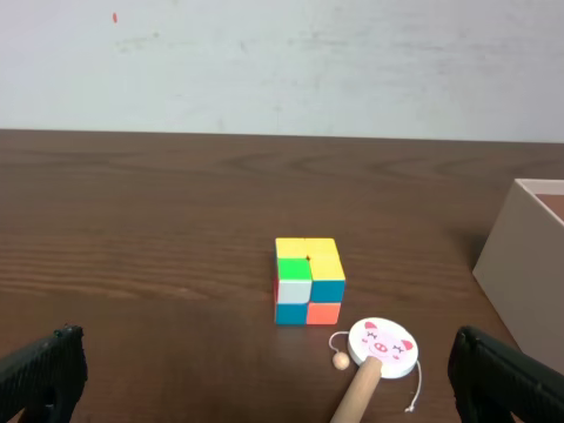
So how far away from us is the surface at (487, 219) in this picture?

approx. 44.9 centimetres

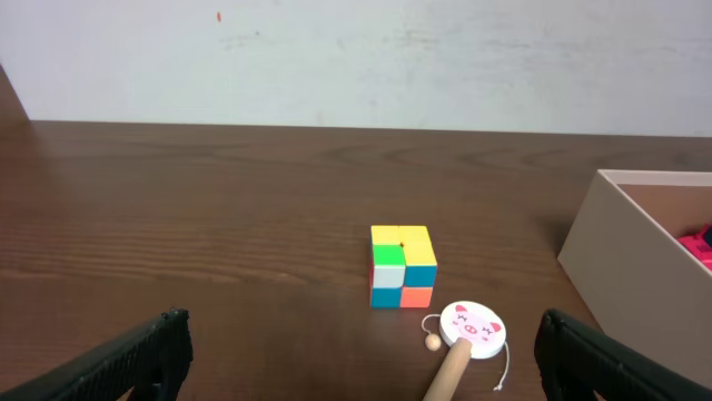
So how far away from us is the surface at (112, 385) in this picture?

approx. 6.9 centimetres

